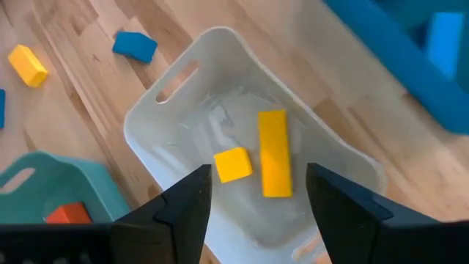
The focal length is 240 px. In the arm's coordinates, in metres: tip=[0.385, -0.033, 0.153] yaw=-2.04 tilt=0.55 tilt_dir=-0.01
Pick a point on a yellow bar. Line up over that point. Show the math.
Yellow bar: at (273, 153)
Going straight down, the gripper lands at: (285, 168)
Error right in the picture ~ -0.011 m
Error up in the picture ~ 0.016 m
Picture right, in the arm's axes = (cos(yaw), sin(yaw)) = (cos(-2.04), sin(-2.04)) = (-0.452, -0.892)
Picture up, in the arm's axes = (-sin(yaw), cos(yaw)) = (0.892, -0.452)
Move = error right * picture right + error up * picture up = -0.011 * (-0.452, -0.892) + 0.016 * (0.892, -0.452) = (0.019, 0.003) m
Target = tip + move = (0.385, -0.033) + (0.019, 0.003) = (0.404, -0.030) m
Length of the move = sqrt(0.019**2 + 0.003**2) = 0.019 m
Lined up to begin with (within 0.02 m)? 0.019 < 0.02, so yes
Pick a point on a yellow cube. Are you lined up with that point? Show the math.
Yellow cube: at (234, 164)
Going straight down, the gripper lands at: (285, 168)
Error right in the picture ~ -0.052 m
Error up in the picture ~ 0.004 m
Picture right, in the arm's axes = (cos(yaw), sin(yaw)) = (cos(-2.04), sin(-2.04)) = (-0.452, -0.892)
Picture up, in the arm's axes = (-sin(yaw), cos(yaw)) = (0.892, -0.452)
Move = error right * picture right + error up * picture up = -0.052 * (-0.452, -0.892) + 0.004 * (0.892, -0.452) = (0.027, 0.045) m
Target = tip + move = (0.385, -0.033) + (0.027, 0.045) = (0.412, 0.012) m
Length of the move = sqrt(0.027**2 + 0.045**2) = 0.052 m
Lined up (within 0.02 m)? 0.052 >= 0.02, so no
